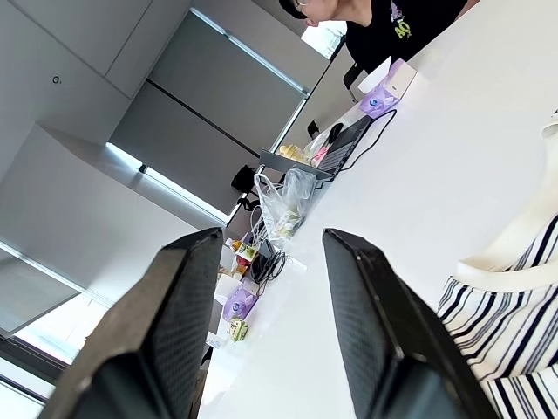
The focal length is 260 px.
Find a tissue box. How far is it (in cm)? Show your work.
Position in the image: (382, 98)
Opposite edges: (380, 83), (399, 99)
Span in pixels = √((399 − 380)² + (99 − 83)²) = 25 px
Actual span ≈ 6.4 cm
Depth = focal length × actual span ÷ span in pixels = 260 × 6.4 ÷ 25 = 66.6 cm
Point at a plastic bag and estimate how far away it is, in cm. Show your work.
Position in the image: (285, 204)
Opposite edges: (261, 210), (310, 202)
Span in pixels = √((310 − 261)² + (210 − 202)²) = 50 px
Actual span ≈ 16.5 cm
Depth = focal length × actual span ÷ span in pixels = 260 × 16.5 ÷ 50 = 85.8 cm
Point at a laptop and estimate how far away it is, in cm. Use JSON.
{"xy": [353, 135], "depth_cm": 86.7}
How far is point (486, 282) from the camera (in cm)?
20.1
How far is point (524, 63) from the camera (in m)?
0.330
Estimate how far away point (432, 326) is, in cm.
5.6
